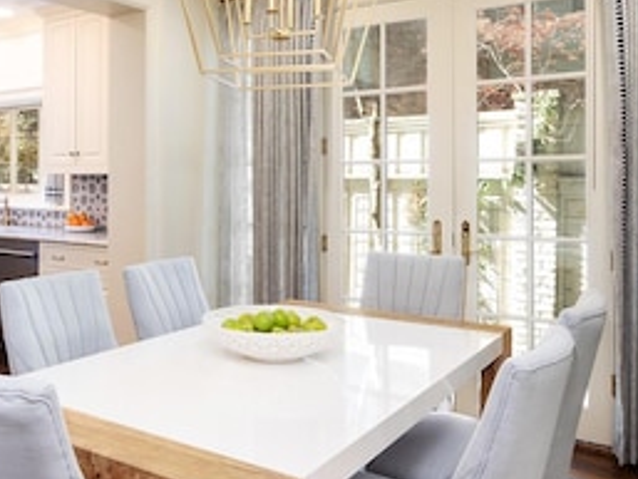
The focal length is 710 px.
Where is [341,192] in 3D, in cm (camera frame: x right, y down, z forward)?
(10, -27, 404)

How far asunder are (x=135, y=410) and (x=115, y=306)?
259cm

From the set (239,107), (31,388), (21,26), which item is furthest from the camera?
(21,26)

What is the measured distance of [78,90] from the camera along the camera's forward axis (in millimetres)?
4901

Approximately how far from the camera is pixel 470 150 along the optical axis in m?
3.71

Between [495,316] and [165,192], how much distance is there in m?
1.84

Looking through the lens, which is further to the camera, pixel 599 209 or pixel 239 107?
pixel 239 107

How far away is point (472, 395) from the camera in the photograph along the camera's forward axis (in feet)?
12.1

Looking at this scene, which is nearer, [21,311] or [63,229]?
[21,311]

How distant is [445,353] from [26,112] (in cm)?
481

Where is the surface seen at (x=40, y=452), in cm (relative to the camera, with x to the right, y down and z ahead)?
(-43, 33, 104)

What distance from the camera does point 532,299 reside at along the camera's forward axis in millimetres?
3666

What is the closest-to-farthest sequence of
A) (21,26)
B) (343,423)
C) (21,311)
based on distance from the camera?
(343,423)
(21,311)
(21,26)

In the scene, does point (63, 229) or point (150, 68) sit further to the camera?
point (63, 229)

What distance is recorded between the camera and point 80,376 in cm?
181

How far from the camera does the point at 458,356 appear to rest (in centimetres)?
221

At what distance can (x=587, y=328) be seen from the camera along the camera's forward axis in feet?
6.29

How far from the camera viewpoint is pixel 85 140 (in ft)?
16.0

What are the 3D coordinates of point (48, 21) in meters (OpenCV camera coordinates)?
(-2.06, -1.66, 5.04)

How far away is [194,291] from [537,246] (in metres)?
1.74

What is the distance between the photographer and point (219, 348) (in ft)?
7.17

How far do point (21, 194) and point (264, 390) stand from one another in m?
4.81

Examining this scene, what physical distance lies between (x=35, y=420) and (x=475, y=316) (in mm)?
2986
